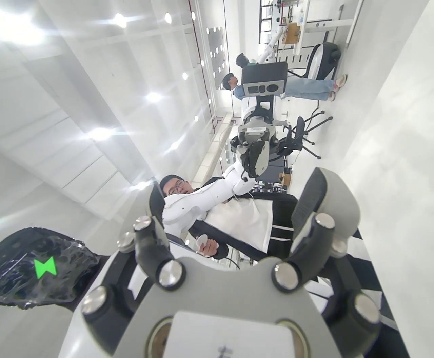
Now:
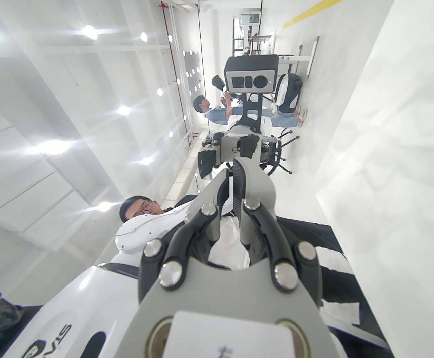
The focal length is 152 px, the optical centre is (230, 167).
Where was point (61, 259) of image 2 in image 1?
[113, 226]
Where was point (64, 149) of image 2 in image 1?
[108, 136]
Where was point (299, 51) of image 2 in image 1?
[339, 13]
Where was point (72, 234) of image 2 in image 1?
[120, 207]
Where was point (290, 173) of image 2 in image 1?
[319, 158]
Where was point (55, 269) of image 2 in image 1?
[109, 234]
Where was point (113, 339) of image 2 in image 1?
hidden
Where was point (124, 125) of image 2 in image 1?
[154, 112]
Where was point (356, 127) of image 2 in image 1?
[391, 111]
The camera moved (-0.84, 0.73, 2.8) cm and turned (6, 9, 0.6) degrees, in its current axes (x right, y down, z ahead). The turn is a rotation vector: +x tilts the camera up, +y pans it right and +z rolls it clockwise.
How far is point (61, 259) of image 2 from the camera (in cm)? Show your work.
Match in image 1: (113, 226)
Lens distortion: small
With the camera's turn undone = (113, 226) rotated by (-6, -9, -0.6) degrees = (62, 258)
Parallax in x = 62 - 61 = 1 px, too small to triangulate
Depth by eye ≈ 287.7 cm
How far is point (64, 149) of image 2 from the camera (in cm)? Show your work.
Match in image 1: (108, 136)
Lens distortion: small
With the camera's turn undone = (108, 136) rotated by (-6, -9, -0.6) degrees = (65, 150)
Parallax in x = 65 - 64 = 1 px, too small to triangulate
Depth by eye ≈ 291.1 cm
